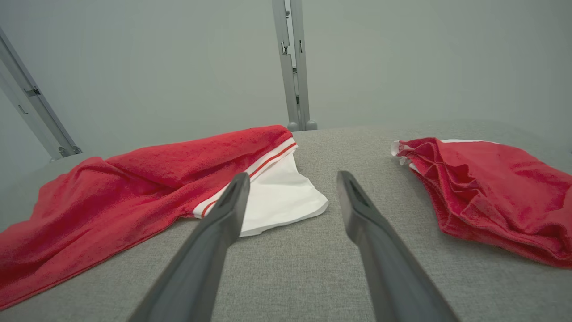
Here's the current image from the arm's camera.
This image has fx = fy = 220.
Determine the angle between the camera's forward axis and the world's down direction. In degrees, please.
55°
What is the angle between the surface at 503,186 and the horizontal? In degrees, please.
34°
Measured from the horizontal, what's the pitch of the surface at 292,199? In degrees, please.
4°
